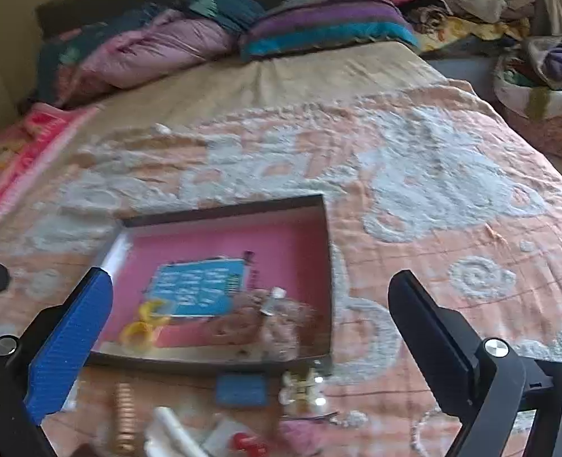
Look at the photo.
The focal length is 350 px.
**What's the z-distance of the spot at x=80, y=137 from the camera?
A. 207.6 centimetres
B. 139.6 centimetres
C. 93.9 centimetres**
C. 93.9 centimetres

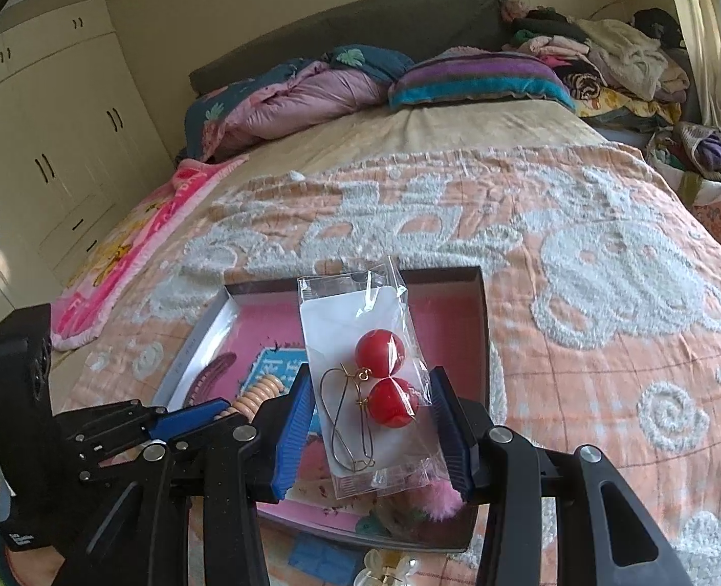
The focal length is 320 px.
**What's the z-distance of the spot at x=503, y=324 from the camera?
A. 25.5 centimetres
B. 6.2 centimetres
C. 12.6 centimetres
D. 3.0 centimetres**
A. 25.5 centimetres

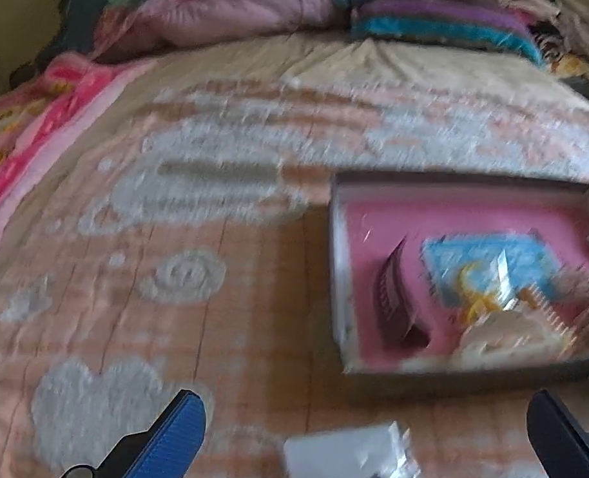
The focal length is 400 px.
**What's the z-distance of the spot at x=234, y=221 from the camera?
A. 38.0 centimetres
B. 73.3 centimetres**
A. 38.0 centimetres

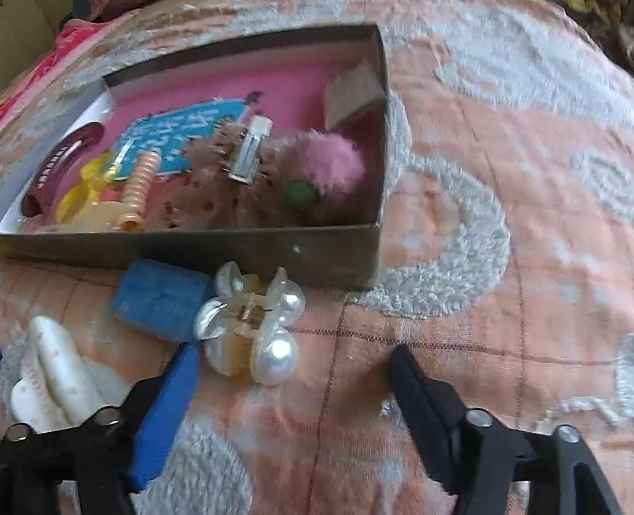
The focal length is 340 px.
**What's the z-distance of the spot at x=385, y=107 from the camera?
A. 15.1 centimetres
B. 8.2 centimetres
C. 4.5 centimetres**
A. 15.1 centimetres

